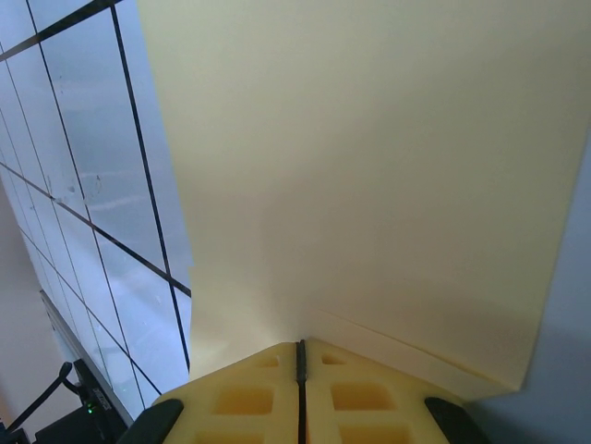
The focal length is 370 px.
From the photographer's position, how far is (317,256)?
0.263 ft

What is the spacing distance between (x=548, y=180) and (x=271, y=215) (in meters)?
0.057

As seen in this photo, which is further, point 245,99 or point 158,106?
point 158,106

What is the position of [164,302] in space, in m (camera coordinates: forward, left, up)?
(0.164, 0.059, -0.035)

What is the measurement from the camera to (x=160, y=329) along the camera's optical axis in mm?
182

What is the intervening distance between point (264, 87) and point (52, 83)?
17.0 centimetres

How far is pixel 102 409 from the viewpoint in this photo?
1.311 ft

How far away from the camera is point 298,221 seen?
3.18 inches

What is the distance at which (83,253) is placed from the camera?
0.262 metres

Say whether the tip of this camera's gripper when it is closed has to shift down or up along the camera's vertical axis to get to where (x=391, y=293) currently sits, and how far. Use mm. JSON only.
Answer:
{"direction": "up", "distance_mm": 22}

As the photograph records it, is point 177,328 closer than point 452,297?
No

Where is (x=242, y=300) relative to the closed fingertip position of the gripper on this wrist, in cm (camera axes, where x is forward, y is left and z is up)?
(1.7, 1.8, 1.2)

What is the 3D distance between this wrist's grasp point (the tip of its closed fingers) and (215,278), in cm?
4.2

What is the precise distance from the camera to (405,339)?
69 mm

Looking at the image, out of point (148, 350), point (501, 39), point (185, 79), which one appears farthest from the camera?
point (148, 350)

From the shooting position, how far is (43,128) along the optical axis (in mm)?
231

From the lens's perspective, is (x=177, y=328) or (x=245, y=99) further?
(x=177, y=328)

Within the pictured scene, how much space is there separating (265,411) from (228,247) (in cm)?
4.9

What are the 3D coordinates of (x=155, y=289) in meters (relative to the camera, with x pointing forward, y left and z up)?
(0.168, 0.064, -0.029)

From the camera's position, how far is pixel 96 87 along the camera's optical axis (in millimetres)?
144

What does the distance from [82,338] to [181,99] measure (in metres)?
0.404

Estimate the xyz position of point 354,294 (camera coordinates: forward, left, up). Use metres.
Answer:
(0.076, -0.012, -0.014)

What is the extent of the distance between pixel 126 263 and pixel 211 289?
0.287ft

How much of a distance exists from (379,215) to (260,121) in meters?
0.034

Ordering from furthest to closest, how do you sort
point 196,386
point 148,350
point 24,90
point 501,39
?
point 24,90 → point 148,350 → point 196,386 → point 501,39

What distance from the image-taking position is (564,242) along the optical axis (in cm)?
4.6

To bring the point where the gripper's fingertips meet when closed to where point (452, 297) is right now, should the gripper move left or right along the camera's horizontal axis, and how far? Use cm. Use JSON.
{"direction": "right", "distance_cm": 2.4}
